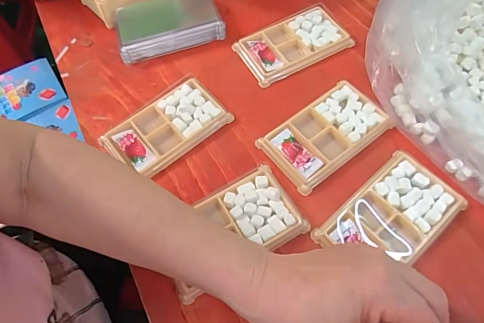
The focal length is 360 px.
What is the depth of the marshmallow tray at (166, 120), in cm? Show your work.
Edge pixels: (120, 160), (213, 96)
Actual size: about 13.1 cm
Size in the image = sqrt((213 - 120)^2 + (160 - 96)^2) = 113 px
Depth = focal length * actual size / size in the image = 360 * 13.1 / 113 = 41.7 cm
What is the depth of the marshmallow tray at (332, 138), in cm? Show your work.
Edge pixels: (279, 168), (367, 97)
Actual size: about 12.5 cm
Size in the image = sqrt((367 - 279)^2 + (168 - 97)^2) = 113 px
Depth = focal length * actual size / size in the image = 360 * 12.5 / 113 = 39.8 cm
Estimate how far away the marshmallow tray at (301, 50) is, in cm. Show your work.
Edge pixels: (246, 66), (336, 22)
Actual size: about 13.0 cm
Size in the image = sqrt((336 - 246)^2 + (66 - 22)^2) = 100 px
Depth = focal length * actual size / size in the image = 360 * 13.0 / 100 = 46.8 cm
